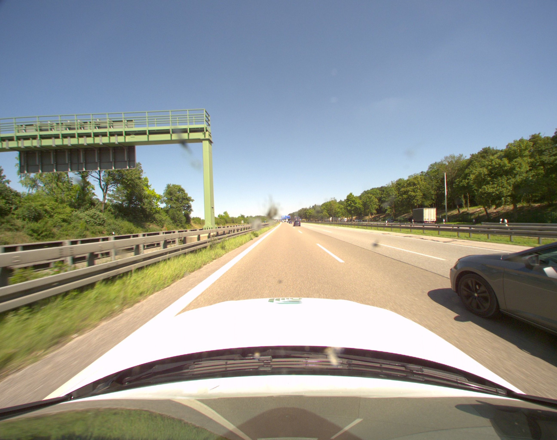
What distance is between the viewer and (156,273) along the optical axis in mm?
5263

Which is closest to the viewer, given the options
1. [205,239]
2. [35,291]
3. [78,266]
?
[35,291]

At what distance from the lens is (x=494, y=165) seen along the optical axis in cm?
3421

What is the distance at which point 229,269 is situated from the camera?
6483mm

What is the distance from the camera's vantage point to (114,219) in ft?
116

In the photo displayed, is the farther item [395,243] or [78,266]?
[395,243]

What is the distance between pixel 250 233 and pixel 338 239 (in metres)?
7.21

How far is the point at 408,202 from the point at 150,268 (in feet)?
262

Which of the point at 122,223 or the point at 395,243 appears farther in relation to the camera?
the point at 122,223

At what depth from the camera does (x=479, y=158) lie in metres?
48.5

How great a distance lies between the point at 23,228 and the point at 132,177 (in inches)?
565

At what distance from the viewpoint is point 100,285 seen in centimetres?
427

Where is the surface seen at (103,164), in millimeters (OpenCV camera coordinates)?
(-12251, -3648, 14298)

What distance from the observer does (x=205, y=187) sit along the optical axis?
1318cm

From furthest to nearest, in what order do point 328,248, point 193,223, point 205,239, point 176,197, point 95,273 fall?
point 193,223, point 176,197, point 328,248, point 205,239, point 95,273

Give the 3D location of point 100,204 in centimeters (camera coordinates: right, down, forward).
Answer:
(-2997, -228, 3439)

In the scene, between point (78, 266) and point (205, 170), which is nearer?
point (78, 266)

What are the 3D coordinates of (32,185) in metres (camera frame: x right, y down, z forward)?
(-52.84, -6.96, 44.02)

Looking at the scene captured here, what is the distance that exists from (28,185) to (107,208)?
24.9m

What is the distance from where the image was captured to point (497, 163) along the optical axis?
1324 inches

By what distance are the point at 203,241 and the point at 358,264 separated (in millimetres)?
6431

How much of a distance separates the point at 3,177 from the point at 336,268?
6234 cm

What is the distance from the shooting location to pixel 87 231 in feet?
92.7
